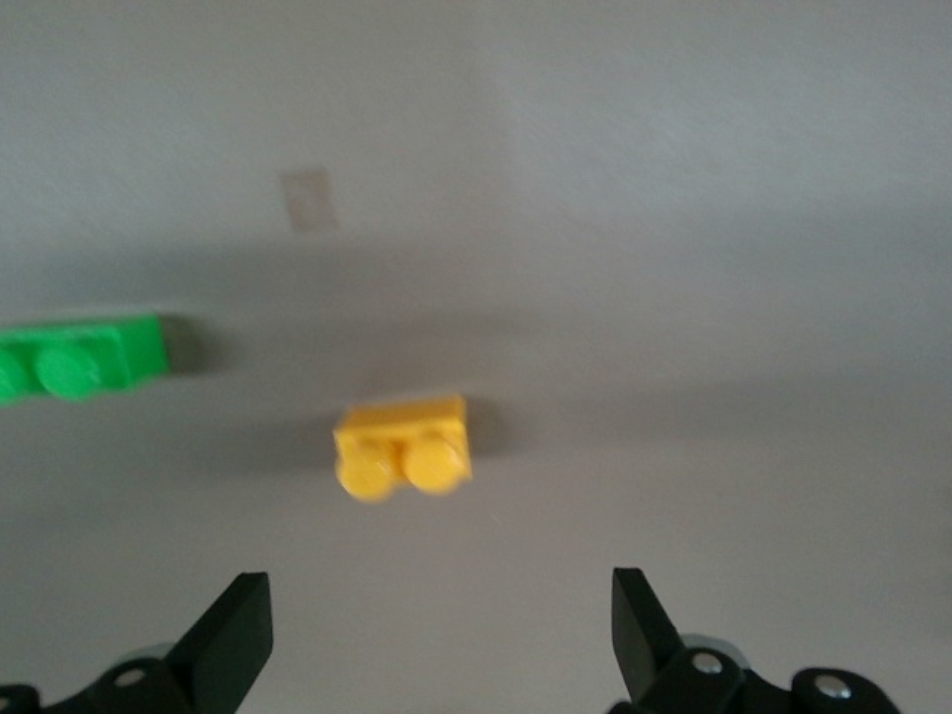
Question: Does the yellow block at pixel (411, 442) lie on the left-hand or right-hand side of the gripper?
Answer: Left.

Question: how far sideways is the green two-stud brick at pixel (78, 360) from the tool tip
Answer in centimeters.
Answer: Left: 16.6 centimeters.

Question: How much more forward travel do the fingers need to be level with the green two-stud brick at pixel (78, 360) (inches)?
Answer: 3.6 inches.

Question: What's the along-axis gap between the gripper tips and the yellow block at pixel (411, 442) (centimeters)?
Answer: 12.0 centimeters.

